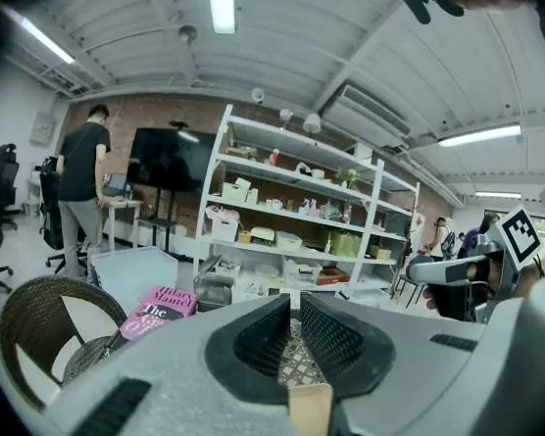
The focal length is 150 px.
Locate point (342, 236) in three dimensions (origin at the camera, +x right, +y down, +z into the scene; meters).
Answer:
(0.840, 0.226, 1.649)

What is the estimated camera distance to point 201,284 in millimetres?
1353

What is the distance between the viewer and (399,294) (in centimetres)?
183.3

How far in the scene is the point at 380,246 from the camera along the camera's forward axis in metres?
2.36

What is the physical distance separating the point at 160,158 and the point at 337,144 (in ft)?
8.26

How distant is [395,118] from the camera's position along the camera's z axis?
140.7cm

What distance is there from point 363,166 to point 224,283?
7.058 ft

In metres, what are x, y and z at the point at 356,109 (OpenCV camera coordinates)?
(1.073, -1.482, 1.532)

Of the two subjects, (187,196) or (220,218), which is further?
(187,196)

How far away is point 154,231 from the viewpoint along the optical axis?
1.68 m

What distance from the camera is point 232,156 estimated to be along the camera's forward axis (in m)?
1.54

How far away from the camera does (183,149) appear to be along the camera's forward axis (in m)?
1.50

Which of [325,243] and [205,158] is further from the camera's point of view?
[325,243]

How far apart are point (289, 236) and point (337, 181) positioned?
115.5 centimetres

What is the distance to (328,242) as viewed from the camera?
5.683 ft

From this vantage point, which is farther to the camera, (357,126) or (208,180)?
(357,126)

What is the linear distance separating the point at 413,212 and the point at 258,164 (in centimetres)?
240.3

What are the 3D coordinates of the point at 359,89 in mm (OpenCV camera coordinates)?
(1087, -1735, 1398)

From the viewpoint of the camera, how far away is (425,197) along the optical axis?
260.4cm

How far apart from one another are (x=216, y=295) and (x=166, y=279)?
46.7 centimetres

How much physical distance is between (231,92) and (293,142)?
123.9 centimetres
